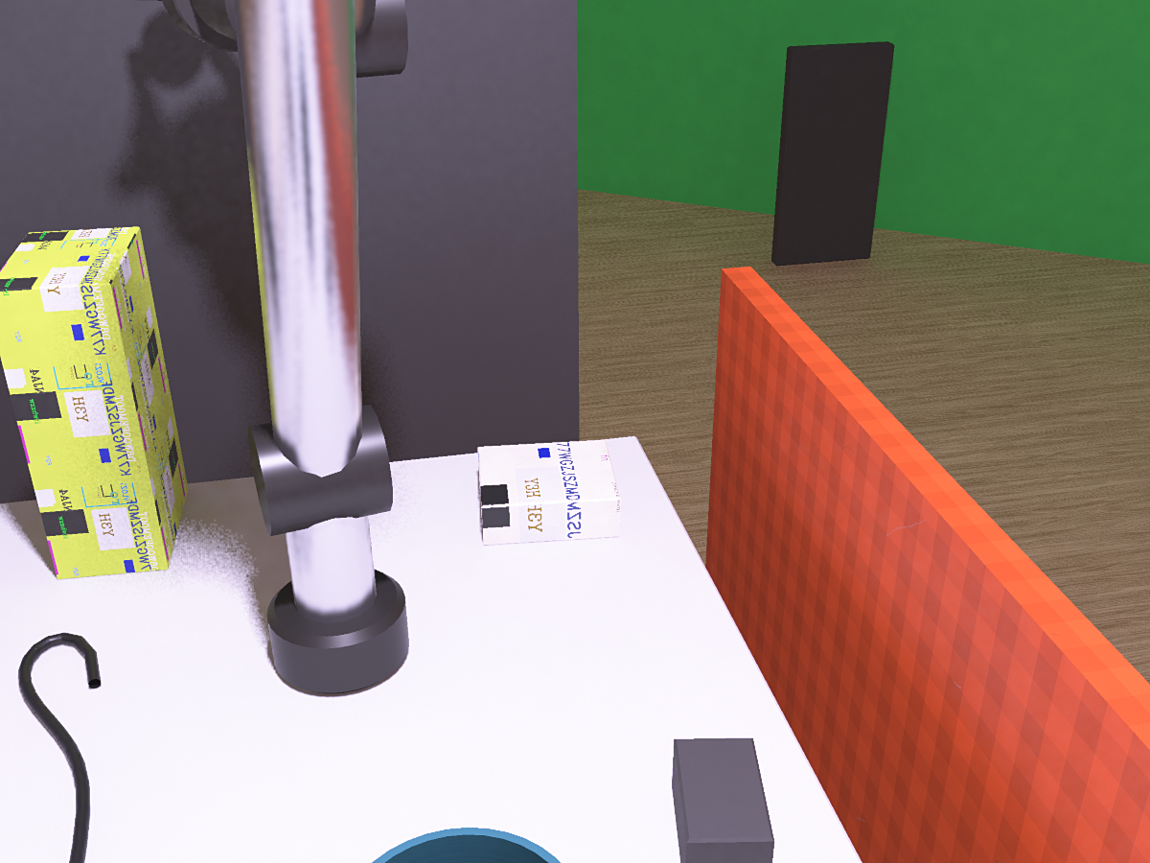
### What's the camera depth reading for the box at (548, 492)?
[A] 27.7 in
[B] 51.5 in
[A]

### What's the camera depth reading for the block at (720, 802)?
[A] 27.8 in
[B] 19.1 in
[B]

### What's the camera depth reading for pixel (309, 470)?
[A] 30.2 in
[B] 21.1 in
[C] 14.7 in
[B]

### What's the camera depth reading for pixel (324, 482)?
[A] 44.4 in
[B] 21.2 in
[B]

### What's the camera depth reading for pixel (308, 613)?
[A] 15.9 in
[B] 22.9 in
[B]

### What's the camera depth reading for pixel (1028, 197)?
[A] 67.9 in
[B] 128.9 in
[B]

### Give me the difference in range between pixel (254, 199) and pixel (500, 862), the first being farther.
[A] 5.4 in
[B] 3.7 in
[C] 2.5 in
[C]

